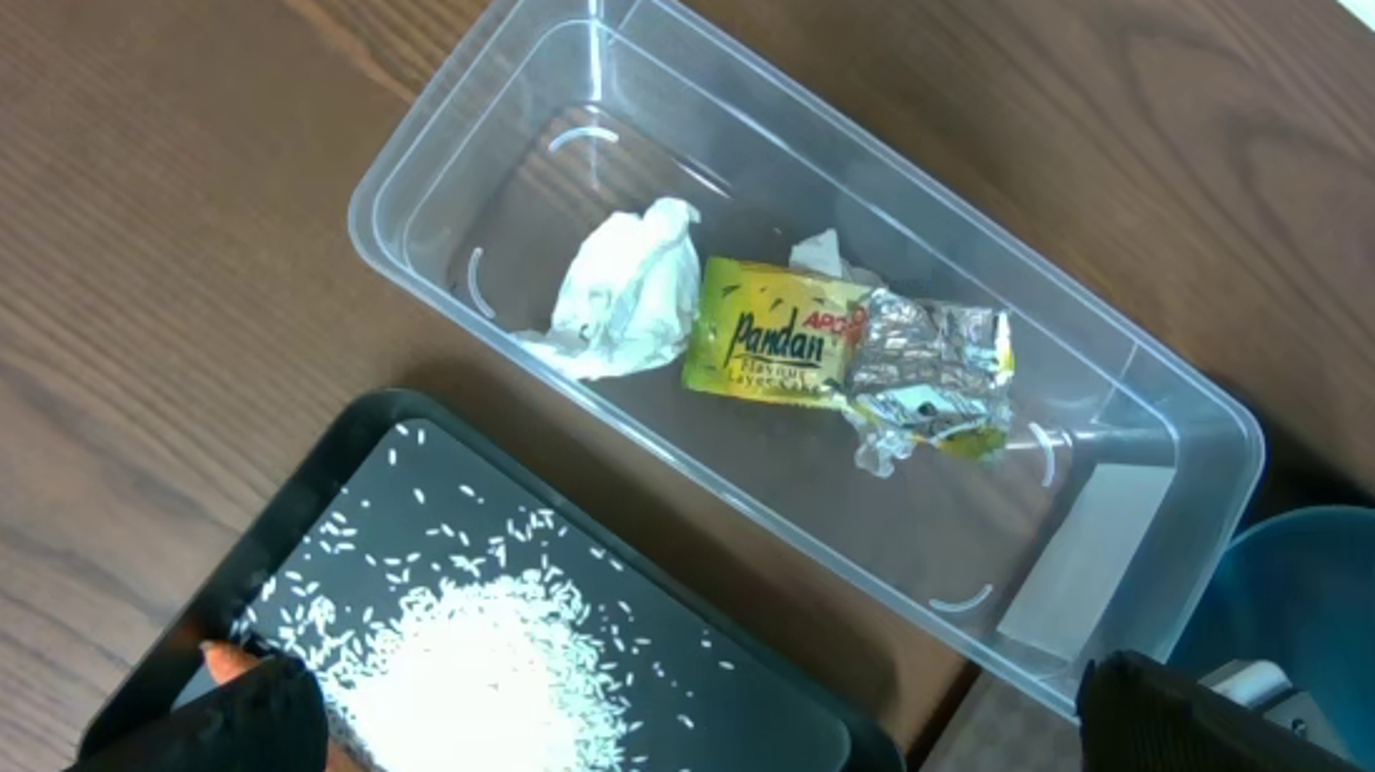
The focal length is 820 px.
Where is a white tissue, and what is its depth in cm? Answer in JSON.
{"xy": [627, 294], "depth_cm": 32.6}
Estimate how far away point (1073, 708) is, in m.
0.285
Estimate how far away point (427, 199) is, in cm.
29.1
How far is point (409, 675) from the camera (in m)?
0.338
